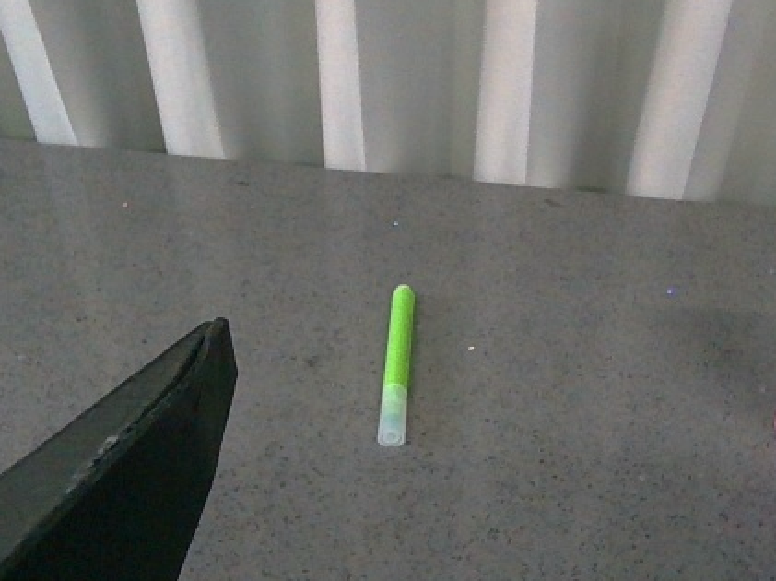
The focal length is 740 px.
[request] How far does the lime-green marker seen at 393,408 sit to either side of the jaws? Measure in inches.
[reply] left 1.8 inches
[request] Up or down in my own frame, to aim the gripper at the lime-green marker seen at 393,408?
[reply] down
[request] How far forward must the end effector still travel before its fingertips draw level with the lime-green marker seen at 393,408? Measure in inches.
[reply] 9.5 inches
